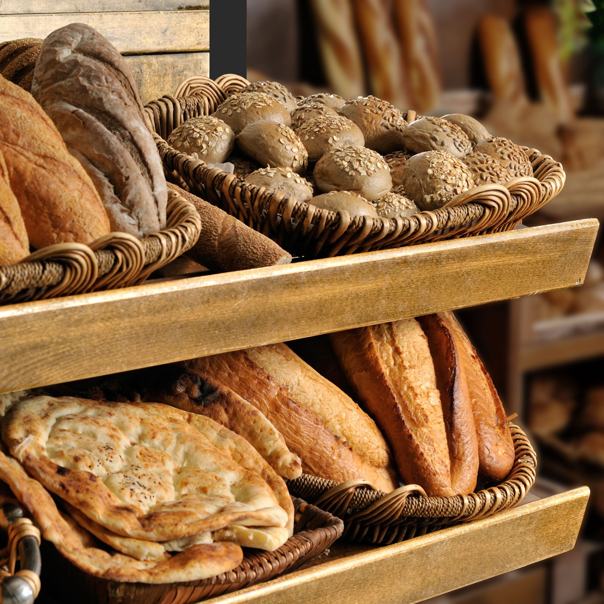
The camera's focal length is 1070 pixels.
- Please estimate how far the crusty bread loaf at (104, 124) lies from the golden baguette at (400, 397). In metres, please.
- A string stretched from the crusty bread loaf at (104, 124) to the golden baguette at (400, 397) would measure 0.497 metres.
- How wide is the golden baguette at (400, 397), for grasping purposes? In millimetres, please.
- The span of the golden baguette at (400, 397) from edge to edge is 91 millimetres.
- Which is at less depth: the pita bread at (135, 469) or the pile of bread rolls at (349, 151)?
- Of the pita bread at (135, 469) and the pile of bread rolls at (349, 151), nearest the camera position is the pita bread.
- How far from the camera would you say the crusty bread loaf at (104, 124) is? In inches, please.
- The distance between the lens and the crusty bread loaf at (104, 124) is 44.5 inches.
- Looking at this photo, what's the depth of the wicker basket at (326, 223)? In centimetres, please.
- Looking through the camera, the wicker basket at (326, 223) is about 123.2 centimetres away.
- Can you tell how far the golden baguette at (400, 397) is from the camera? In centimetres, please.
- The range from the camera to the golden baguette at (400, 397) is 133.7 centimetres.
